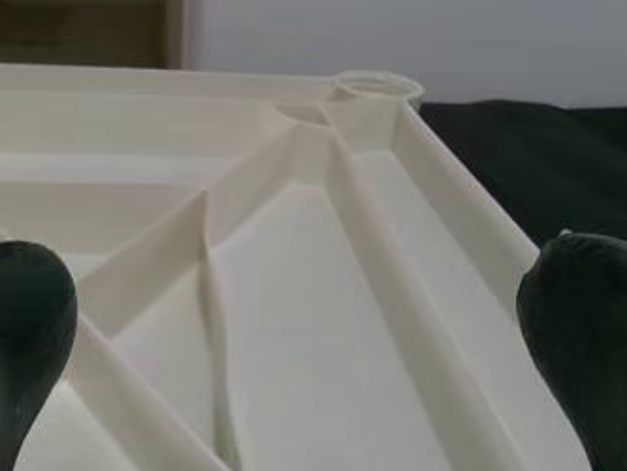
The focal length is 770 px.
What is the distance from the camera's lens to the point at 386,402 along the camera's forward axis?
0.241 metres

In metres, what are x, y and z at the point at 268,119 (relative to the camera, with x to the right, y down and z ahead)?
(-0.024, -0.063, 0.417)

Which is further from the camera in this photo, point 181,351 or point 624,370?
point 181,351

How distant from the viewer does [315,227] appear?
0.352 meters

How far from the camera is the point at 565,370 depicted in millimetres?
93

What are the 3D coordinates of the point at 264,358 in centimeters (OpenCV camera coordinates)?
(-1.6, 4.1, 25.6)

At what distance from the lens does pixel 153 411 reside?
8.15 inches

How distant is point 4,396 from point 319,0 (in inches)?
20.62

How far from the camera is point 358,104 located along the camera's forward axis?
1.467ft

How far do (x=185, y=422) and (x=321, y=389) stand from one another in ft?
0.156

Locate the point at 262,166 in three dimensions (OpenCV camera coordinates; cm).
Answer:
(-2.5, -3.4, 37.9)

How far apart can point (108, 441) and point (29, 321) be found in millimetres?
127

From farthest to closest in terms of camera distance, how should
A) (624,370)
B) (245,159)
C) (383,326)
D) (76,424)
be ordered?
(245,159) > (383,326) > (76,424) > (624,370)

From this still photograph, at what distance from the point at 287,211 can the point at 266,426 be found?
15.5cm

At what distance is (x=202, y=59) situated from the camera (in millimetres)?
571

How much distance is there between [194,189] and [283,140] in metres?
0.082

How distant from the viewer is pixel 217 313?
27.2cm

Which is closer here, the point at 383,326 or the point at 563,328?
the point at 563,328

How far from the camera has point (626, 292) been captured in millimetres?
83

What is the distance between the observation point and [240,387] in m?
0.240

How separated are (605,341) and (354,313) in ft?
0.673

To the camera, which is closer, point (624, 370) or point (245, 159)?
point (624, 370)

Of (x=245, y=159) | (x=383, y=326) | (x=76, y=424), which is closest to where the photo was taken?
(x=76, y=424)
